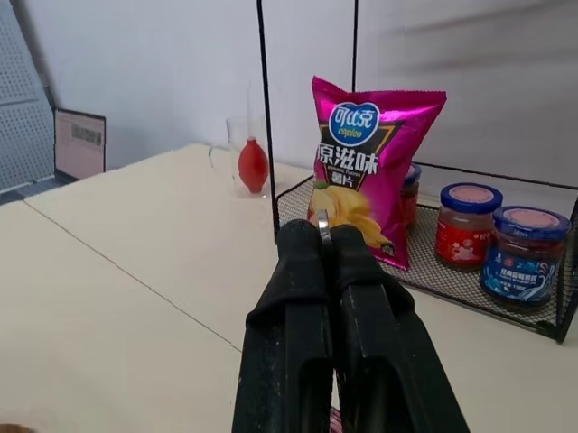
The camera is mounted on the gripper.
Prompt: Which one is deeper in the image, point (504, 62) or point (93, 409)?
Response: Point (504, 62)

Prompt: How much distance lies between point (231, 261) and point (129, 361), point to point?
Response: ~17 centimeters

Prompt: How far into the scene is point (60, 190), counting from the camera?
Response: ~70 centimeters

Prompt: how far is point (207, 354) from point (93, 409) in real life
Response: ~10 centimeters

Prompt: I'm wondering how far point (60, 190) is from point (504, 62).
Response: ~79 centimeters

